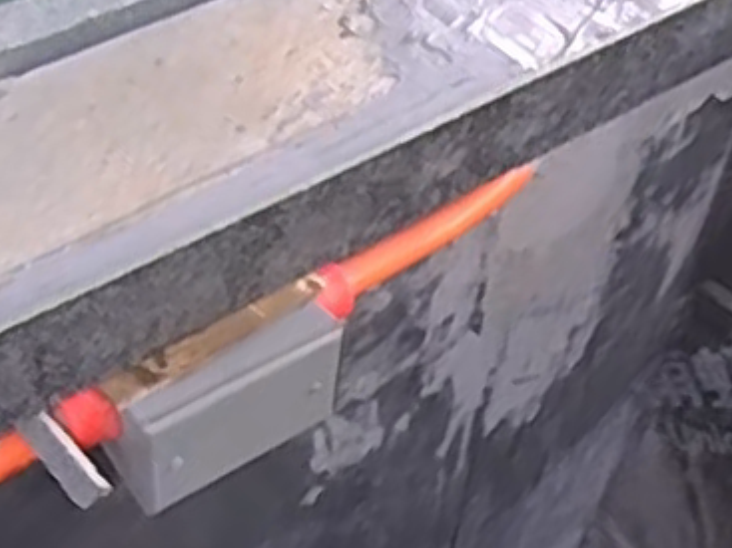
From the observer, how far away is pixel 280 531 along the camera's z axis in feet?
2.721

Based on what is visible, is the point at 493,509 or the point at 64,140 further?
the point at 493,509

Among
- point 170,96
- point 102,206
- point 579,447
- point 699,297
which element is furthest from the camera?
point 579,447

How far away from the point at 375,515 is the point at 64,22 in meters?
0.471

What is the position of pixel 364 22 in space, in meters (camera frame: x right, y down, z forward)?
(-0.001, -0.145, 0.677)

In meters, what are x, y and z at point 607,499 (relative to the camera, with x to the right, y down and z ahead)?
(0.260, 0.244, 1.283)

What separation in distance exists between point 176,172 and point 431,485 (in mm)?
479

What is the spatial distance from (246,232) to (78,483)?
0.137 meters

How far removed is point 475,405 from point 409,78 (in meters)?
0.347

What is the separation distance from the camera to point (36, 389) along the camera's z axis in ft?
1.679

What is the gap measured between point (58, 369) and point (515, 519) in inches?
28.80

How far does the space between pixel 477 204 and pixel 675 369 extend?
1.749 ft

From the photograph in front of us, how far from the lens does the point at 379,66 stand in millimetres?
648

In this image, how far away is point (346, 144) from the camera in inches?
23.29

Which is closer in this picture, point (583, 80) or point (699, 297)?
point (583, 80)

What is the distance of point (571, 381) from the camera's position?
1.019 m

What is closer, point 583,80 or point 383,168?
point 383,168

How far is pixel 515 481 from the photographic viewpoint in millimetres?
1096

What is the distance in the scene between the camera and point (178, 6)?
0.699 meters

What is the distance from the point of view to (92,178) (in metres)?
0.569

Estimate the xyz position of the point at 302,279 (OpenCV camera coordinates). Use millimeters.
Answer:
(-33, 3, 595)

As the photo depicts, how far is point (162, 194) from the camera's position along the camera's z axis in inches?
22.20

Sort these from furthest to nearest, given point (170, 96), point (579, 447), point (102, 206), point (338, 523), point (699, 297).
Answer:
1. point (579, 447)
2. point (699, 297)
3. point (338, 523)
4. point (170, 96)
5. point (102, 206)
